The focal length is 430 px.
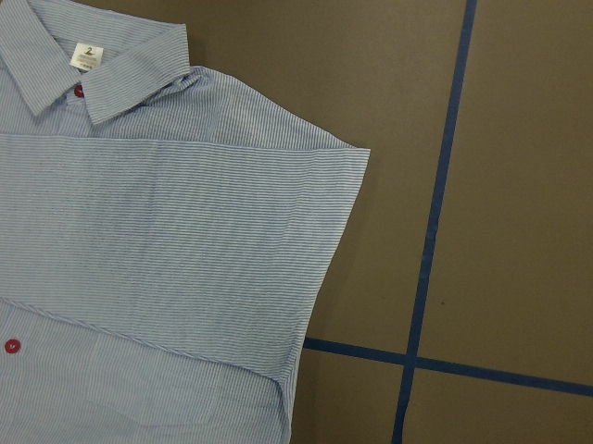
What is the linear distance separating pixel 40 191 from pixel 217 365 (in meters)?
0.22

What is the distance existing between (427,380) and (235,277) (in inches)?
7.79

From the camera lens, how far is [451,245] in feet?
1.30

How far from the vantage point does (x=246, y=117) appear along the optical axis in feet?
1.31

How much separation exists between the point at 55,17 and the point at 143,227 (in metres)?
0.21

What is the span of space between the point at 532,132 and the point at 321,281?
246 millimetres

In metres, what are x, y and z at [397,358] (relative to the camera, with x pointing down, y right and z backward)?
(0.126, 0.090, -0.390)

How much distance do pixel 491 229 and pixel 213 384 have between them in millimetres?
290

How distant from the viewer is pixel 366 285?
1.293ft

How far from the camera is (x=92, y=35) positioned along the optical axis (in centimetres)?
40.0

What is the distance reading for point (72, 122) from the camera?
15.52 inches

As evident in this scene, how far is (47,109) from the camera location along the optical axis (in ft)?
1.29

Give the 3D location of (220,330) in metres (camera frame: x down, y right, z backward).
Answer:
(0.099, -0.069, -0.385)

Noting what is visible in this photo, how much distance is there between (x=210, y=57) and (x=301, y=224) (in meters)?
0.18

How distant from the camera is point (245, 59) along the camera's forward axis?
40.5cm

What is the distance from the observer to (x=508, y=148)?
0.41 m

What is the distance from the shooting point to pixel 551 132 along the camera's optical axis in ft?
1.33

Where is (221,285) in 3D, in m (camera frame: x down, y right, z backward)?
(0.059, -0.069, -0.388)
